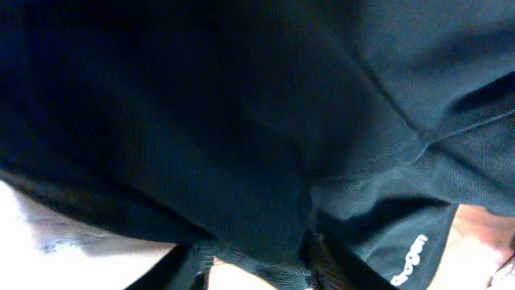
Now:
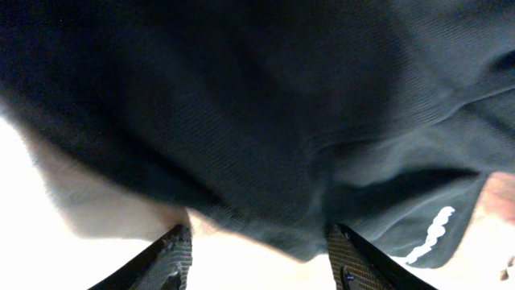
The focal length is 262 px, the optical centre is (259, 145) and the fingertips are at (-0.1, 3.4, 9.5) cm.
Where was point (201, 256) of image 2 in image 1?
out of view
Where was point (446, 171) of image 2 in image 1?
[418, 200]
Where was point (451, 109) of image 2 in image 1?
[421, 150]
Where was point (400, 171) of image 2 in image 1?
[376, 203]
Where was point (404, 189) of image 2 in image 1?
[381, 220]
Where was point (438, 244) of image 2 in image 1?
[414, 272]
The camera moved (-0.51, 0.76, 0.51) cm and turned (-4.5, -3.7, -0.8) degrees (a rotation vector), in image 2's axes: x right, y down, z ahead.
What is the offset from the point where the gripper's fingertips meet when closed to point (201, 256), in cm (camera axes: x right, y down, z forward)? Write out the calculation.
In image 1: out of view, so can't triangulate
Depth ≈ 10.3 cm
Right of the camera = (x - centre x) · depth / focal length = (201 - 259) · 10.3 / 262 = -2.3 cm
Down from the camera = (y - centre y) · depth / focal length = (256 - 145) · 10.3 / 262 = 4.4 cm
Offset = (right, down, depth) - fingertips = (-2.3, 4.4, 10.3) - (-0.1, 3.4, 9.5) = (-2.2, 1.0, 0.8) cm
Would closing now pinch that exact spot? maybe
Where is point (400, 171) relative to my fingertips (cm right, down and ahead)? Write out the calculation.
In image 1: (376, 203)
Lens distortion: small
Corrected for the turn = (376, 203) rotated by (4.5, 3.7, 0.8) degrees = (394, 185)
Parallax in y = 185 - 171 = 14 px
Pixels from centre = 185 - 145 = 40 px
Depth = (focal length · move down - pixels from centre · move ahead) / parallax = (262 · 0.76 - 40 · 0.51) / 14 = (199.12 - 20.4) / 14 = 178.72 / 14 = 12.8 cm
Right of the camera = (x - centre x) · depth / focal length = (400 - 259) · 12.8 / 262 = 6.9 cm
Down from the camera = (y - centre y) · depth / focal length = (171 - 145) · 12.8 / 262 = 1.3 cm
Offset = (right, down, depth) - fingertips = (6.9, 1.3, 12.8) - (-0.1, 3.4, 9.5) = (7.0, -2.1, 3.3) cm
Would closing now pinch that exact spot? no
